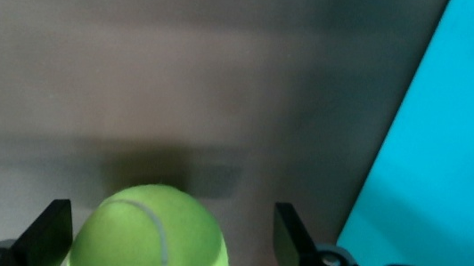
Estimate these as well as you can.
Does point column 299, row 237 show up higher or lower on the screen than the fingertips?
Lower.
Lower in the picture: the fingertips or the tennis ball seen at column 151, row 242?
The tennis ball seen at column 151, row 242.
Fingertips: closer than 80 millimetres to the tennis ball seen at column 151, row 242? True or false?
True.
